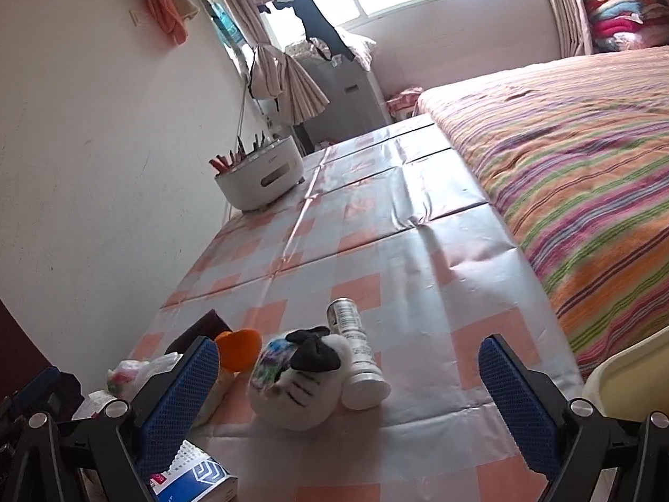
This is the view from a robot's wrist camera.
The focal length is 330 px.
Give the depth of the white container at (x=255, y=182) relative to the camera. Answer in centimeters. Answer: 70.7 centimeters
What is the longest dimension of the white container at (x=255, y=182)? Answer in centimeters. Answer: 20.6 centimeters
